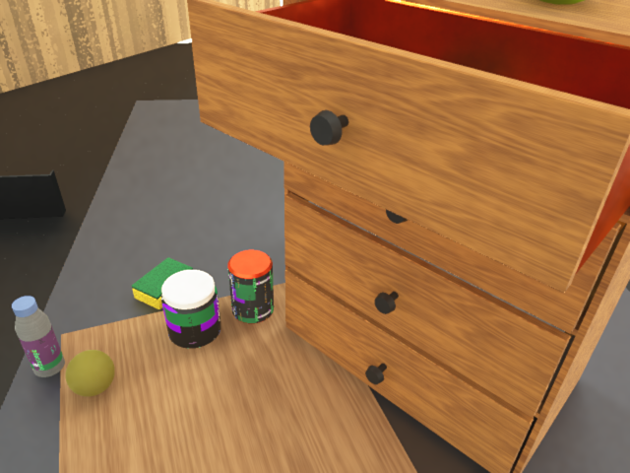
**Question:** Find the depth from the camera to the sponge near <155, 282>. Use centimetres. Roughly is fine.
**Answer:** about 93cm

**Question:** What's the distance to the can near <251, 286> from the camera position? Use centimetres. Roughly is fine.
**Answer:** about 84cm

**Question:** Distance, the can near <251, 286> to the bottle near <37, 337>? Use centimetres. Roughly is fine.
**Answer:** about 32cm

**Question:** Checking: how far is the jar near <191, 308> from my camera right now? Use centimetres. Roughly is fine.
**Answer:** about 79cm

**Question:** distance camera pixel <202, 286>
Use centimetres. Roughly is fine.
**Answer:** about 81cm

